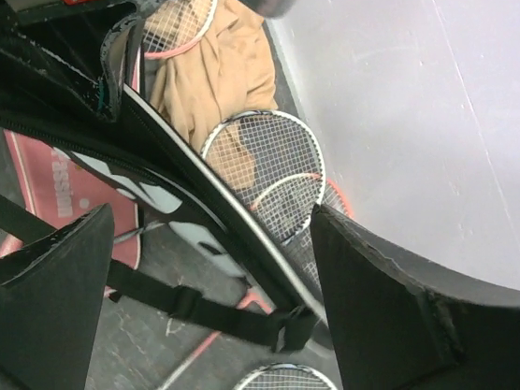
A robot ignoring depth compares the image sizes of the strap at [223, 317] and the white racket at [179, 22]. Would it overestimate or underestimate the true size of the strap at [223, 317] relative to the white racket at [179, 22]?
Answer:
overestimate
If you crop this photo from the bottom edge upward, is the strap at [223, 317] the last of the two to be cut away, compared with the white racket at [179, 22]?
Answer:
no
